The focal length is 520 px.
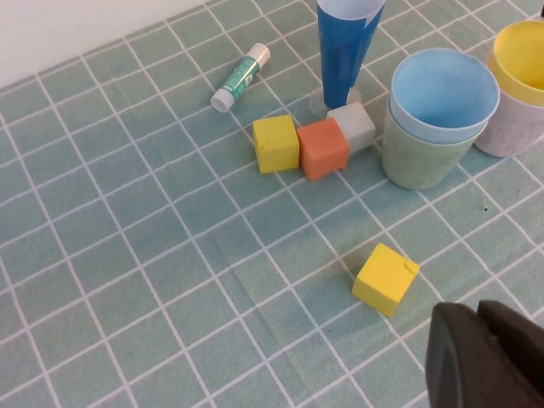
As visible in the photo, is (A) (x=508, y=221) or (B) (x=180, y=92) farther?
(B) (x=180, y=92)

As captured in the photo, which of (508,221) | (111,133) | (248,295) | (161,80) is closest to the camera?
(248,295)

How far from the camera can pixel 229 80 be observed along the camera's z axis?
49.7cm

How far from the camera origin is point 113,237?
43.8 cm

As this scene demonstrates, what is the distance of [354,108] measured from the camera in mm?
465

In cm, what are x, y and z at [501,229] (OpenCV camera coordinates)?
(19.2, 1.7, 43.7)

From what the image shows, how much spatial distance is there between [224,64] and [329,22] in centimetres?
16.7

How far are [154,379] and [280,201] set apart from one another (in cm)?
17.7

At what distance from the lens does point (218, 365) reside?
1.266 ft

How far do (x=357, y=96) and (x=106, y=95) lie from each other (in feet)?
0.808

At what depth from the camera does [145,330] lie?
40.0cm

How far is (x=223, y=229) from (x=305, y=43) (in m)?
0.231

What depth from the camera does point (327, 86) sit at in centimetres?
47.2

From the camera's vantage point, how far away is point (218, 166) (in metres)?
0.472

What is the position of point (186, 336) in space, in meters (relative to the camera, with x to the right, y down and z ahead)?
(-0.066, 0.097, 0.397)

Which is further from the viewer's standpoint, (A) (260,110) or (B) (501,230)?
(A) (260,110)

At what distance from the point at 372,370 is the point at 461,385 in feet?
1.034

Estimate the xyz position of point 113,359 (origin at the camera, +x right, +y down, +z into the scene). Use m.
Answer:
(-0.119, 0.113, 0.389)

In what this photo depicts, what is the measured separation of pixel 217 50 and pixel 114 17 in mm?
109

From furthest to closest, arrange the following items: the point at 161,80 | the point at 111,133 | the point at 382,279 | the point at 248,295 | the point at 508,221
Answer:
1. the point at 161,80
2. the point at 111,133
3. the point at 508,221
4. the point at 248,295
5. the point at 382,279

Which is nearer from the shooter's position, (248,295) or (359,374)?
(359,374)

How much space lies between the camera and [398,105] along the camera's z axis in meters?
0.374

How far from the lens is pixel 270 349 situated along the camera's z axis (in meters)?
0.391
